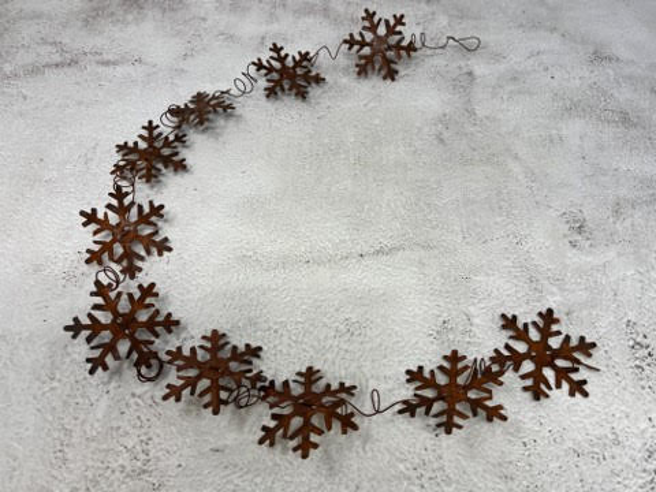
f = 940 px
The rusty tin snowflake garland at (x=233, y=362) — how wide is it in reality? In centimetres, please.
About 40.9 cm.
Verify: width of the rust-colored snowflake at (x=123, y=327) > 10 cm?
No.
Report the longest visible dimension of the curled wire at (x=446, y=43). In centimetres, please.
Somewhere around 7.4 cm.
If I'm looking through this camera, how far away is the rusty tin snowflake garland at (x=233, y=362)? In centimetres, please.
74.6 cm.
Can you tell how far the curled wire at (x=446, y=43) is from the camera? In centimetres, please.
Looks like 99.3 cm.
